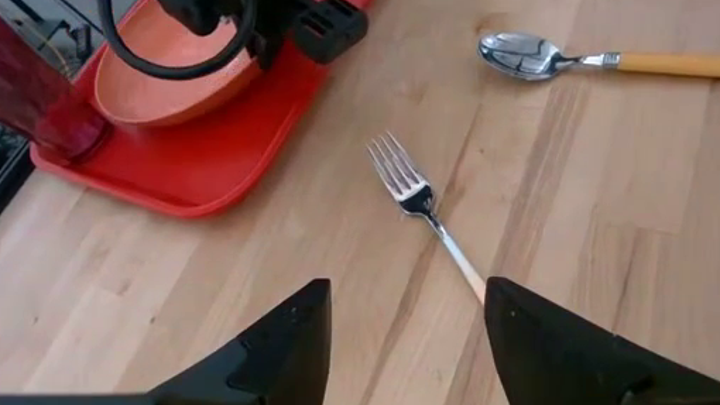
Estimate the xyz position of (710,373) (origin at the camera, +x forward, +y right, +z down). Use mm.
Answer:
(212, 170, 82)

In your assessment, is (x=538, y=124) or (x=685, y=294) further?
(x=538, y=124)

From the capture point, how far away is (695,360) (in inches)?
8.53

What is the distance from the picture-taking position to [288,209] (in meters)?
0.365

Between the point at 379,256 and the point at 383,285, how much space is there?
0.022m

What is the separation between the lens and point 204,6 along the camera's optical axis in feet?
0.968

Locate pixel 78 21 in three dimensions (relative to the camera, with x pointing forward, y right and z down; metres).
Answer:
(2.968, -1.789, -1.146)

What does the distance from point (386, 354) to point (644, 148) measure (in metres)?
0.205

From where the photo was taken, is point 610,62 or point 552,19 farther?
point 552,19

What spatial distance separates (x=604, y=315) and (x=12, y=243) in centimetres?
55.9

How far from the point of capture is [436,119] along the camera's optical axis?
14.06 inches

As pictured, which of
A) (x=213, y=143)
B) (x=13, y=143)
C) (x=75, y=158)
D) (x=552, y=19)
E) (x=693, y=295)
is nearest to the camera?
(x=693, y=295)

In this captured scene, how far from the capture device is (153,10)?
1.820 feet

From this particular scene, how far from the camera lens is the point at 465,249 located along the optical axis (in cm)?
29.2

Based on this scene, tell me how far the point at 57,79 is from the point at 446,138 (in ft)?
1.274

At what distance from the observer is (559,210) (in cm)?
28.2

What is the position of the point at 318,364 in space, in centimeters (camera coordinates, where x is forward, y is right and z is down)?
(8.8, -0.8, 3.2)

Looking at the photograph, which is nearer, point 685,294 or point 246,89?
point 685,294

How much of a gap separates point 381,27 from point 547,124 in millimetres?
197

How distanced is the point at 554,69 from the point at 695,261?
0.542 feet

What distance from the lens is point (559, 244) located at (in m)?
0.271

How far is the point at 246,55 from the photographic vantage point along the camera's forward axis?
1.431ft

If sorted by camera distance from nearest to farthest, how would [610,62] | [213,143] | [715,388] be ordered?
[715,388] < [610,62] < [213,143]
